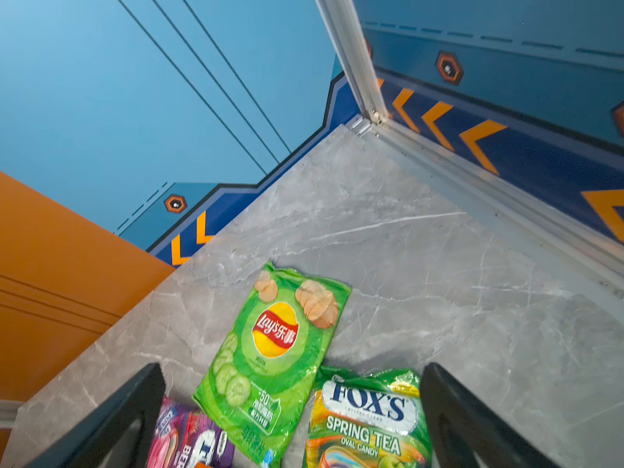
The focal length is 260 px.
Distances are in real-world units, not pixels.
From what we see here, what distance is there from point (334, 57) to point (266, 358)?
0.525 metres

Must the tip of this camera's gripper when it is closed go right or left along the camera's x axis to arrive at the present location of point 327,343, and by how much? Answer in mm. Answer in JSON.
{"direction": "right", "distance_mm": 28}

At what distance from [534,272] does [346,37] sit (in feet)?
1.462

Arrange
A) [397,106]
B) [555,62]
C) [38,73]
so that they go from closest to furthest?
[555,62], [38,73], [397,106]

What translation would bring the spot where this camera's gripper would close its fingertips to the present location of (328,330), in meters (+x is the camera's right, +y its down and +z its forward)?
(0.030, 0.073, 0.264)

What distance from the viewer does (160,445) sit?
1.196 feet

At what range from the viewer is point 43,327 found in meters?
0.583

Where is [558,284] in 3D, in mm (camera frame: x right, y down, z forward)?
(242, 46, 283)

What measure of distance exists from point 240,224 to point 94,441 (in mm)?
542

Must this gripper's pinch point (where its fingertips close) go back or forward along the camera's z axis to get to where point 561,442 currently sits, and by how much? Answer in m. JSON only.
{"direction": "forward", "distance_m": 0.140}

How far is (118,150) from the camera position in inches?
17.53

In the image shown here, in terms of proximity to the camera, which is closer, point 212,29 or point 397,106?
point 212,29

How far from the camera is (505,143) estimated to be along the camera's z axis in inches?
14.07

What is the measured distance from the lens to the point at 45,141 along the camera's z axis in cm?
39.2

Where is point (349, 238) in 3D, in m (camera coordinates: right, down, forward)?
(0.058, 0.006, 0.427)

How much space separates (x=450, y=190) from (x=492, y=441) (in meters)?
0.377

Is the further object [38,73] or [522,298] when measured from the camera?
[38,73]

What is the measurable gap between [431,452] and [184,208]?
1.820 feet

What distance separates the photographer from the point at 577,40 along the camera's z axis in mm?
223

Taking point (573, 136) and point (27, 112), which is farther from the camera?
point (27, 112)

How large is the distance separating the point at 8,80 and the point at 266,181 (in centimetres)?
43.7

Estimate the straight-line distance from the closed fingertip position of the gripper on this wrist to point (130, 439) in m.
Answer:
0.051

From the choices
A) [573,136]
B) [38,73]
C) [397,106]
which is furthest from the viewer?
[397,106]

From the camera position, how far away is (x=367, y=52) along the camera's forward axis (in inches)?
19.33

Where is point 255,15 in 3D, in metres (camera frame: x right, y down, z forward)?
(-0.095, -0.343, 0.423)

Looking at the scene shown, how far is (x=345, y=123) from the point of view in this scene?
604 mm

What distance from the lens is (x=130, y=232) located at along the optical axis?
543 millimetres
